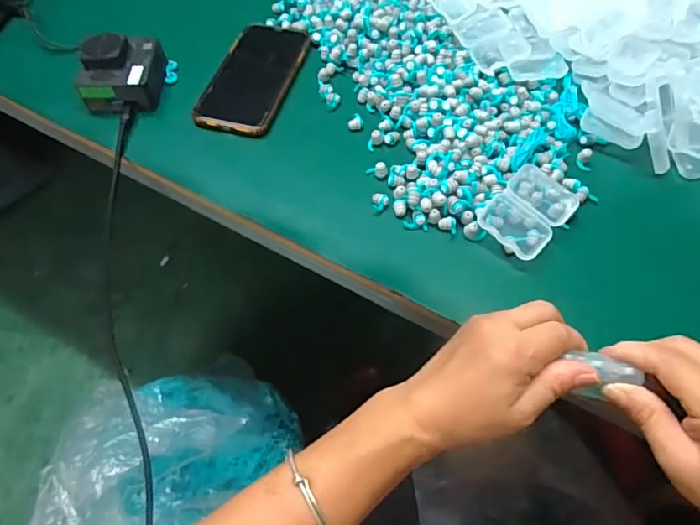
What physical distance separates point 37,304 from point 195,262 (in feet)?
1.53

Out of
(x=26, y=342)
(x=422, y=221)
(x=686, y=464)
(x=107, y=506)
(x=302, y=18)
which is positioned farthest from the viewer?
(x=26, y=342)

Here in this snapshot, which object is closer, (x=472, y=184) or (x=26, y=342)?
(x=472, y=184)

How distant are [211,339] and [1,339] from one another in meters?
0.47

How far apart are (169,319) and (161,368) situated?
4.48 inches

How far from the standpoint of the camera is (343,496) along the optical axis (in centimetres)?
28.2

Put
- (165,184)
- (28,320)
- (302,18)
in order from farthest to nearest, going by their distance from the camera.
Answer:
(28,320) > (302,18) > (165,184)

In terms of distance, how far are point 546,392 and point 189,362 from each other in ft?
3.29

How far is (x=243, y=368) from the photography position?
1037 millimetres

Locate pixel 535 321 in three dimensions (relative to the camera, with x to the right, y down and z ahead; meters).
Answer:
(0.117, 0.037, 0.309)

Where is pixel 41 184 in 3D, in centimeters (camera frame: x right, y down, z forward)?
(-84.1, -21.4, 133.3)

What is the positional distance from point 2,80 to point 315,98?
1.180ft

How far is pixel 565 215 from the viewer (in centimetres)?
40.9

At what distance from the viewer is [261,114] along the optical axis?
1.597ft

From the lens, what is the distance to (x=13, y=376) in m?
1.08

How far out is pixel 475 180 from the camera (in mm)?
422

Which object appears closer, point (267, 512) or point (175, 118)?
point (267, 512)

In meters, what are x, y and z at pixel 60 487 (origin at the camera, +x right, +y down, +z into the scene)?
(-0.355, 0.277, 0.601)

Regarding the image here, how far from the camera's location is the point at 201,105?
0.49 metres

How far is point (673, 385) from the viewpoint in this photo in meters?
0.28

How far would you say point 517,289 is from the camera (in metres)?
0.40

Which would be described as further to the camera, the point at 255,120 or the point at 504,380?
the point at 255,120

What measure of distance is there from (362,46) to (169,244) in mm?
797
